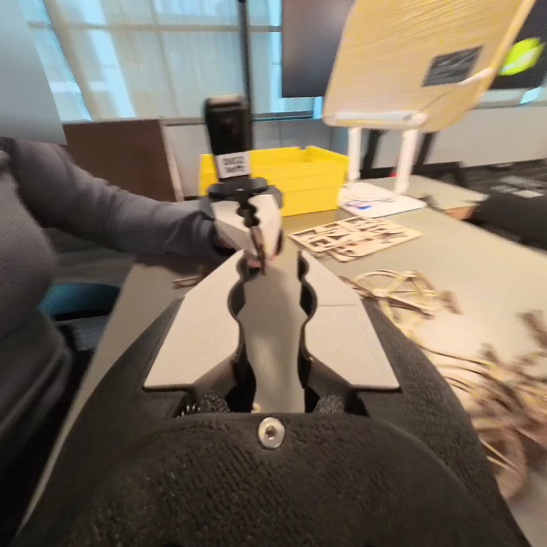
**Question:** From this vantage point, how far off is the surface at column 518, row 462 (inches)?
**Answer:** It's roughly 5.4 inches from the lens.

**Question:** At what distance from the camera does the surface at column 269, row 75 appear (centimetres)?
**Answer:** Its depth is about 229.8 centimetres.

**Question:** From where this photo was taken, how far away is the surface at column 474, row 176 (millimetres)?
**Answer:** Looks like 3045 millimetres.

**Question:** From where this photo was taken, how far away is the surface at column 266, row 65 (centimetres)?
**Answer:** 225.4 centimetres.

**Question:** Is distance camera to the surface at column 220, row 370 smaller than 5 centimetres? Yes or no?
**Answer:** No

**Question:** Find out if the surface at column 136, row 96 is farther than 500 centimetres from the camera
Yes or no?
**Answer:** No

